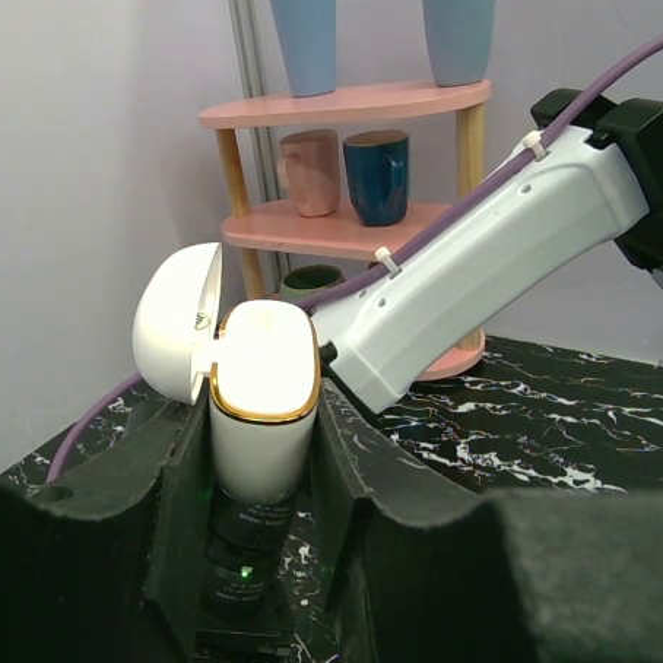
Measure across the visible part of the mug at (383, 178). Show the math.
True span ≈ 7.6 cm
Edge pixels: (348, 178), (408, 178)
Span in the image = 408 − 348 = 60 px
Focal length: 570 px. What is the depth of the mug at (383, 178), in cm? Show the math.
Depth = focal length × true span ÷ span in the image = 570 × 7.6 ÷ 60 = 72.2 cm
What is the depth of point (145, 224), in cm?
85.7
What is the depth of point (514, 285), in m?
0.304
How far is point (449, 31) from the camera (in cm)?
62.2
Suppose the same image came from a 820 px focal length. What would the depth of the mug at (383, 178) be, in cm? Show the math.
Depth = focal length × true span ÷ span in the image = 820 × 7.6 ÷ 60 = 103.9 cm
